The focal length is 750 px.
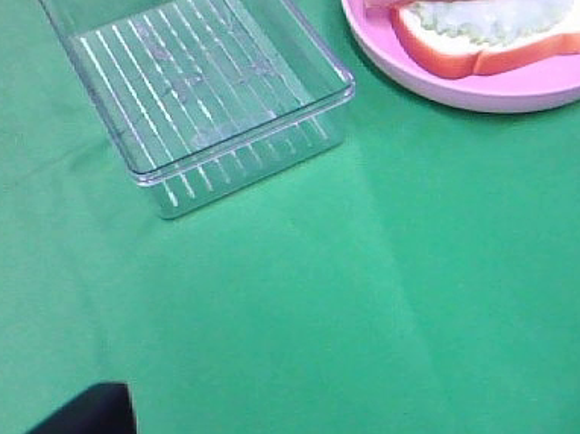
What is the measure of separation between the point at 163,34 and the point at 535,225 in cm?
28.3

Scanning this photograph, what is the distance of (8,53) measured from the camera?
0.529 m

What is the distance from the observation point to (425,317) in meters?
0.394

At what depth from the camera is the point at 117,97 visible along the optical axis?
1.632 ft

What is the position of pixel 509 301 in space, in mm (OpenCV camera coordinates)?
(118, 46, 395)

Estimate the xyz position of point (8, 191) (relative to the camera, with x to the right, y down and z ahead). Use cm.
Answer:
(-16.4, -1.4, 46.2)

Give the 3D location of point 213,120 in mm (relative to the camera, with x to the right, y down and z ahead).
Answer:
(-48, -61, 481)

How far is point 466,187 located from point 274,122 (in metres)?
0.121

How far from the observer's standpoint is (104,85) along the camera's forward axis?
50.5 cm

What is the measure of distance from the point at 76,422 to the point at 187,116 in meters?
0.394

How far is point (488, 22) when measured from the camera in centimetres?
47.4

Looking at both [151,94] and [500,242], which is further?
[151,94]

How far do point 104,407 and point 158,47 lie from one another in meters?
0.442

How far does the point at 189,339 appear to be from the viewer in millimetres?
399

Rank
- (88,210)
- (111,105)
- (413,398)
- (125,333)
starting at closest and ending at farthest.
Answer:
(413,398) < (125,333) < (88,210) < (111,105)

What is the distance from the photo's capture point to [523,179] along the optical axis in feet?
1.439

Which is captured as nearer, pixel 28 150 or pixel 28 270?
pixel 28 270

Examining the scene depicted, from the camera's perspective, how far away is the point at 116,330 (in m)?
0.405

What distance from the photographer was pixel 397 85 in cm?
48.8

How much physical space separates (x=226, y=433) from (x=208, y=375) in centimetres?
3.2

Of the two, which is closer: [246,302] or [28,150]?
[246,302]

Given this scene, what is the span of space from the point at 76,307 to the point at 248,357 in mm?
98

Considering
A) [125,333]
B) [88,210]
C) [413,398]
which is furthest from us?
[88,210]
